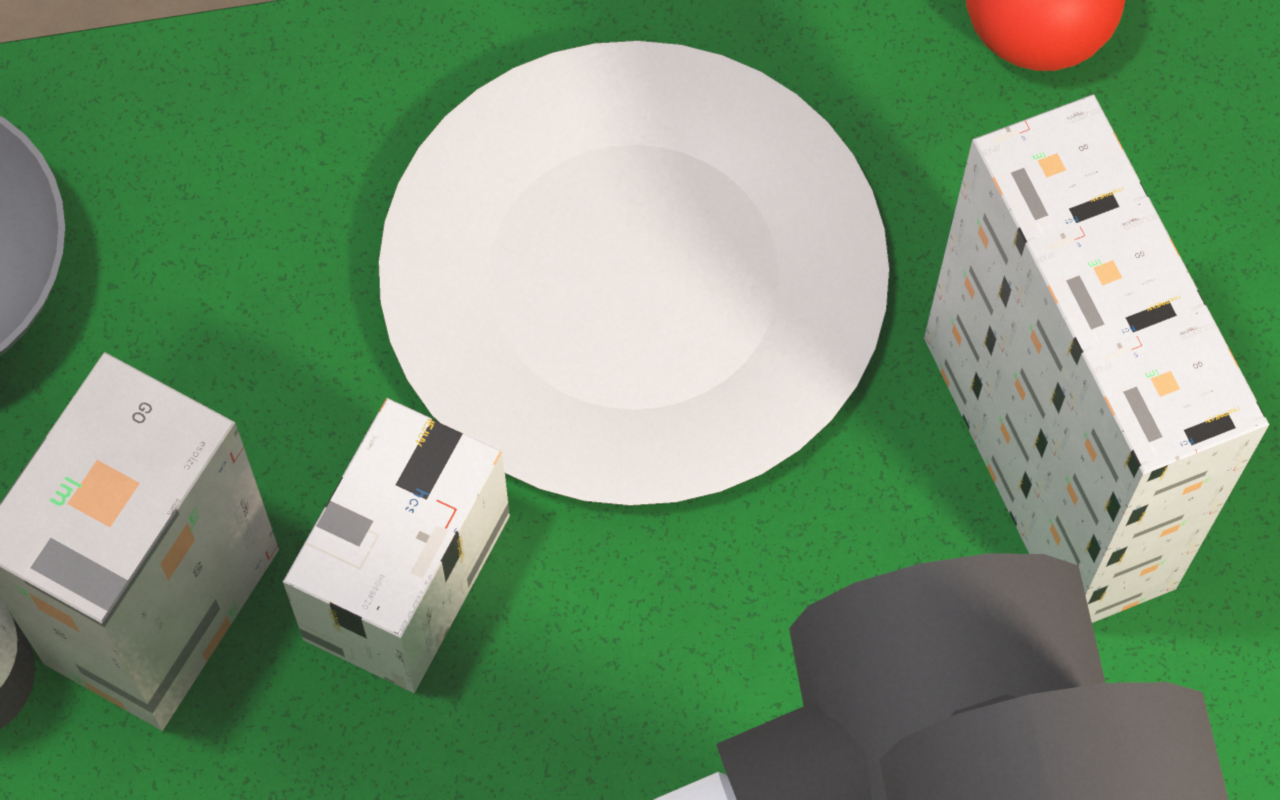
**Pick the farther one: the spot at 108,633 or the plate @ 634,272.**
the plate @ 634,272

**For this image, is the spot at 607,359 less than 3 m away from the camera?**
yes

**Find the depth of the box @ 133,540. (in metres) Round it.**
1.1 m

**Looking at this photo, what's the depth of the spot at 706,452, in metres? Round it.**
1.3 m

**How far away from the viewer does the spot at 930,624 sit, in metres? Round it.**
0.9 m

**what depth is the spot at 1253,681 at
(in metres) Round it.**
1.3 m

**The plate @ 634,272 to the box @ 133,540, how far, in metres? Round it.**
0.3 m

